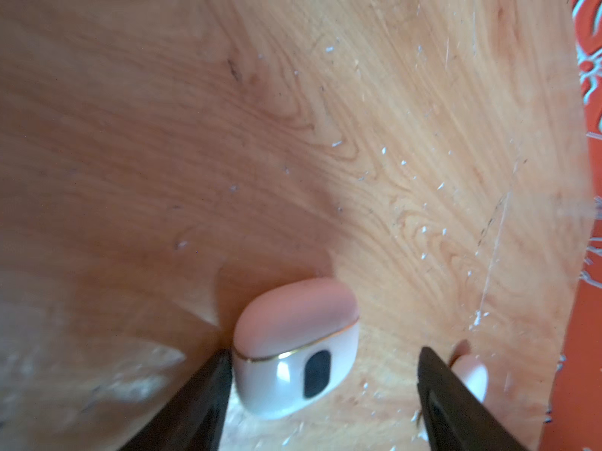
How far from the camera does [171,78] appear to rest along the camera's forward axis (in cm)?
8.0

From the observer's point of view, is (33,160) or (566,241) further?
(566,241)

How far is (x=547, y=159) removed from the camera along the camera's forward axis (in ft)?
0.958

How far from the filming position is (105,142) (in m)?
0.075

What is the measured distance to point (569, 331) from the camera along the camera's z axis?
1.905 ft

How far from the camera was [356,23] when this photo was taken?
11.2 centimetres

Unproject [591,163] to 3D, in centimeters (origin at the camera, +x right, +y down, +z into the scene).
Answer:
(63.0, -12.5, 49.0)

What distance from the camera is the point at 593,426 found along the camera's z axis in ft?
1.684

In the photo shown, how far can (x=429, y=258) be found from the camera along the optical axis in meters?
0.173

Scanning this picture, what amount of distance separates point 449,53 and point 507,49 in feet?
0.311

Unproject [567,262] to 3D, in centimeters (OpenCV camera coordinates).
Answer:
(51.4, 6.7, 44.6)

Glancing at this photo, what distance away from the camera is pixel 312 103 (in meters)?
0.106

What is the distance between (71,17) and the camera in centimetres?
6.7

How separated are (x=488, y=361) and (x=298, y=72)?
336 millimetres

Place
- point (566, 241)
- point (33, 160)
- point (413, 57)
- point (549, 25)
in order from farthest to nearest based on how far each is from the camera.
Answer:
point (566, 241), point (549, 25), point (413, 57), point (33, 160)

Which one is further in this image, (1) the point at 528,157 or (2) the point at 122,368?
(1) the point at 528,157

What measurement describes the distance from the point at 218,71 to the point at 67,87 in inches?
1.55

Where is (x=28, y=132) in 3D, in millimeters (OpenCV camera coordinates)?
(-66, -21, 67)

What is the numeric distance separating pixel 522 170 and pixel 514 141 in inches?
1.62

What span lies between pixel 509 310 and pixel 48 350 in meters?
0.391

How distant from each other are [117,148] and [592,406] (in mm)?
924

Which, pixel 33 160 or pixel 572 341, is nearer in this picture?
pixel 33 160

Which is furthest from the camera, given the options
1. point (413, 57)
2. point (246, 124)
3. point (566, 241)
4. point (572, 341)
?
point (572, 341)
